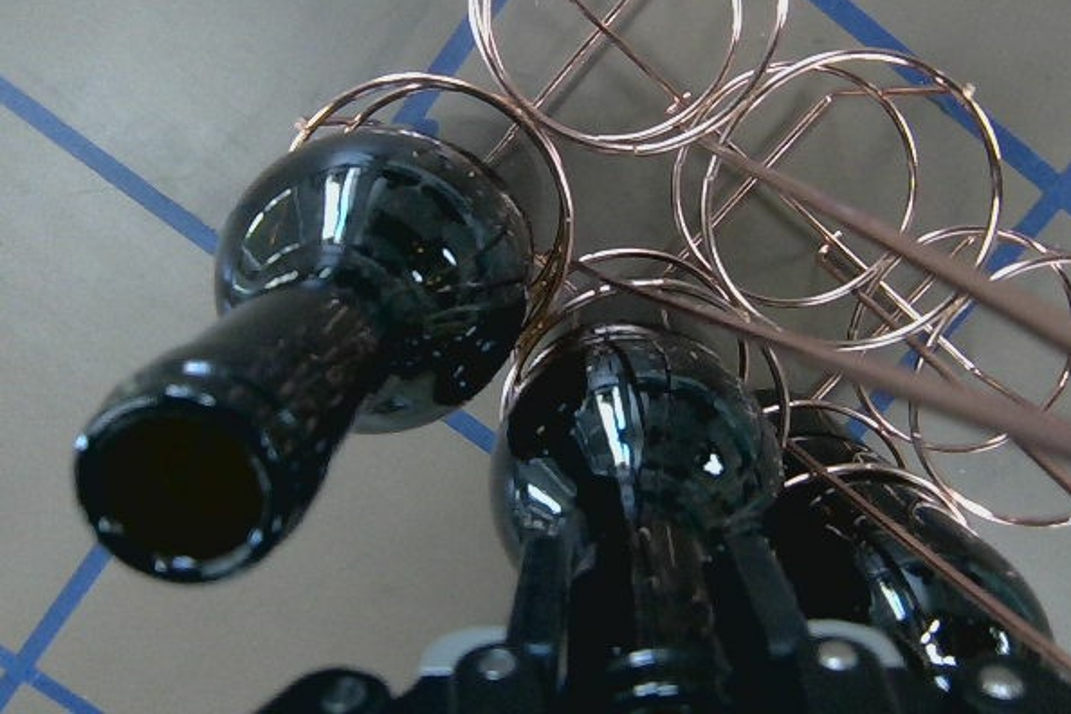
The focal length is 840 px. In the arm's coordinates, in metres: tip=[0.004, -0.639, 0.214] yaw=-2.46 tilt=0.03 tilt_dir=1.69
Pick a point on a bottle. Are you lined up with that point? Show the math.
Bottle: pixel (374, 258)
Spot straight below the gripper: (615, 346)
Offset right in the image ~ -0.057 m
Offset up in the image ~ 0.060 m
Image right, in the arm's axes = (cos(yaw), sin(yaw)) = (cos(-2.46), sin(-2.46)) = (-0.777, -0.630)
Image up, in the arm's axes = (-sin(yaw), cos(yaw)) = (0.630, -0.777)
Move = offset right * image right + offset up * image up = -0.057 * (-0.777, -0.630) + 0.060 * (0.630, -0.777) = (0.082, -0.011) m
New position = tip + move = (0.004, -0.639) + (0.082, -0.011) = (0.086, -0.650) m
Distance to move = sqrt(0.082**2 + (-0.011)**2) = 0.083 m
Lined up (within 0.02 m)? 0.083 >= 0.02, so no
